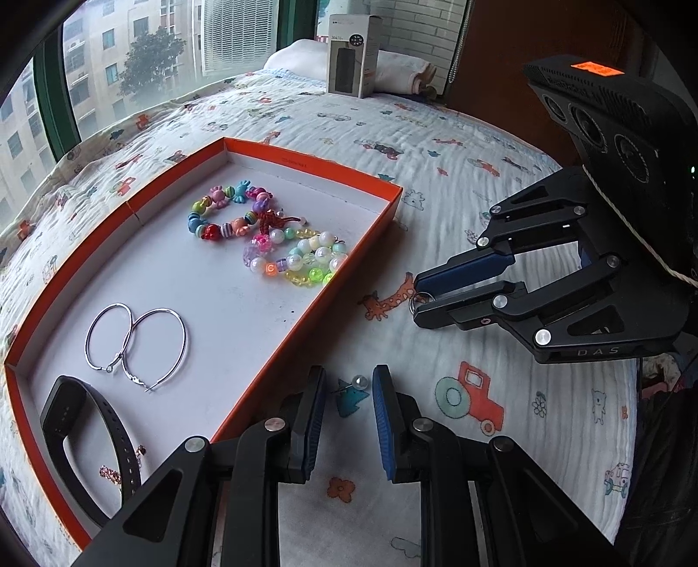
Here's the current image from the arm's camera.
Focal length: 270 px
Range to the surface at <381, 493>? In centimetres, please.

10.2 centimetres, roughly.

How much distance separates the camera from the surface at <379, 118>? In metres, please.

Roughly 0.337 metres.

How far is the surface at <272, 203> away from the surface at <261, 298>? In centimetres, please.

The distance is about 9.1 centimetres.

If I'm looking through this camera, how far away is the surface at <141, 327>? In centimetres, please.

Approximately 13.1 centimetres.

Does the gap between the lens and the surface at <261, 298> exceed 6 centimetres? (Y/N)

Y.

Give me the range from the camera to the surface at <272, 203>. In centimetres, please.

It's about 19.9 centimetres away.

